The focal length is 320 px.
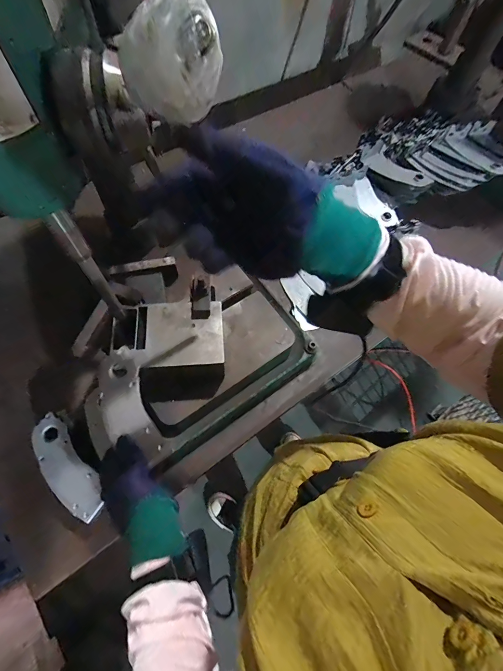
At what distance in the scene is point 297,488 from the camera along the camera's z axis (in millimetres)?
356

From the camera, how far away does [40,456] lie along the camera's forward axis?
50.5 cm

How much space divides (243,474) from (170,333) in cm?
91.4

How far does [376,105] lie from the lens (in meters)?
1.053

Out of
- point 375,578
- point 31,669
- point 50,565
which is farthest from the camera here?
point 31,669

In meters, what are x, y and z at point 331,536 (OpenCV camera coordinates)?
(0.057, 0.144, 0.228)

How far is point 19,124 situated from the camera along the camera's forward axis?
21.6 centimetres

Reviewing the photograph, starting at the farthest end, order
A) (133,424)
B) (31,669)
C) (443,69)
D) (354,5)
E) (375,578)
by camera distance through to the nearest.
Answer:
(354,5) → (443,69) → (31,669) → (133,424) → (375,578)

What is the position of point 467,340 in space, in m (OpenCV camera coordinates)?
(0.211, 0.005, 0.311)

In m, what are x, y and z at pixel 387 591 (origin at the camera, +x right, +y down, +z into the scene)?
(0.075, 0.141, 0.175)

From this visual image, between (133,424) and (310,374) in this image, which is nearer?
(133,424)

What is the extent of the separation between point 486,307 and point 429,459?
0.514 ft

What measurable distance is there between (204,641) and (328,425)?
41.37 inches

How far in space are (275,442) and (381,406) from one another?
19.06 inches

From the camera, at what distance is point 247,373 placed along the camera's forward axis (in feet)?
1.940

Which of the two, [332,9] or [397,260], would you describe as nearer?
[397,260]

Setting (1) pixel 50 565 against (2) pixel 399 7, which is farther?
(2) pixel 399 7

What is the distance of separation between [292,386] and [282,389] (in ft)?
0.071

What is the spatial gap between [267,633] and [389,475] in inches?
5.08

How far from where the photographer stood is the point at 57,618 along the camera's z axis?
3.174ft

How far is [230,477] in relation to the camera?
124.4cm

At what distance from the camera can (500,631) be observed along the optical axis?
14.6cm

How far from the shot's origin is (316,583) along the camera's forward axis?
19.8 centimetres
